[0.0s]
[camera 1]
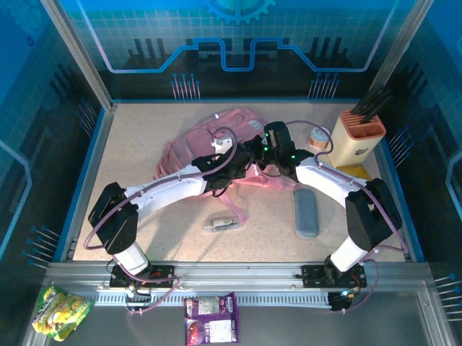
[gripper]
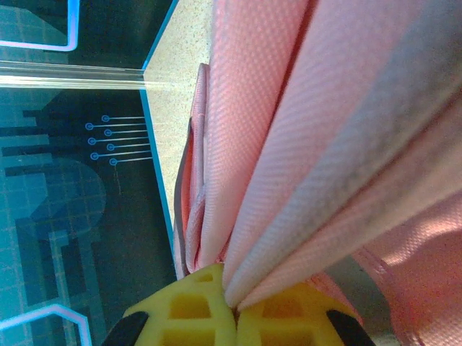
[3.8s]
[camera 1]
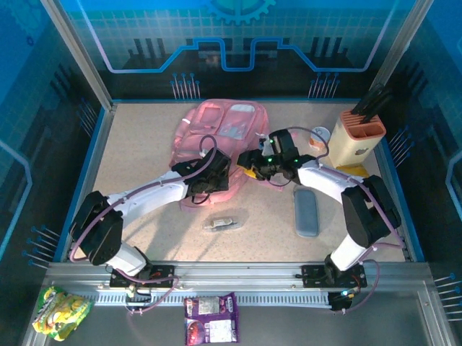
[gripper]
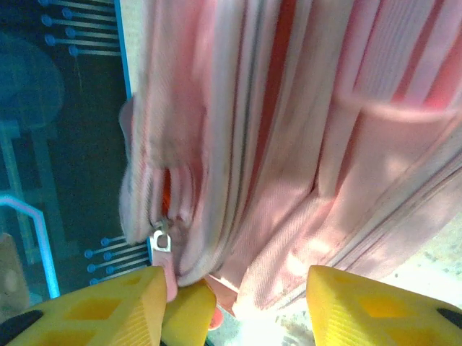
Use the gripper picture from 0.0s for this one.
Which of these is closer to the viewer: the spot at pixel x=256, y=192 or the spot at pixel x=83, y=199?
The spot at pixel x=256, y=192.

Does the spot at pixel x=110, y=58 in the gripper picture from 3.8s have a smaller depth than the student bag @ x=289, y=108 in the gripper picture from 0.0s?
No.

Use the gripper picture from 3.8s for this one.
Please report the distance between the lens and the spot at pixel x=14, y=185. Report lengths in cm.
56.5 centimetres.

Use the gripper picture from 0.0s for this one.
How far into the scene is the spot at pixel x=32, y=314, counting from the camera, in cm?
55.5 centimetres.

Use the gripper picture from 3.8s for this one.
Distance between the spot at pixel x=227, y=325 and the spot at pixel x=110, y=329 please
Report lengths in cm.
37.5 centimetres.

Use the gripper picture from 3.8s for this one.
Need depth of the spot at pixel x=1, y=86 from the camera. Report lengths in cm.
53.6 centimetres.

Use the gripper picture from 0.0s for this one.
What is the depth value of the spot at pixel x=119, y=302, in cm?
63.7 centimetres.

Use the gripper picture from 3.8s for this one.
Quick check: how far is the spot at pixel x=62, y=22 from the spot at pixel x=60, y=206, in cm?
39.0 centimetres.

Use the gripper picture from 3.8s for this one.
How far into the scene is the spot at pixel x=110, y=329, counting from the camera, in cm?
5.8 centimetres.

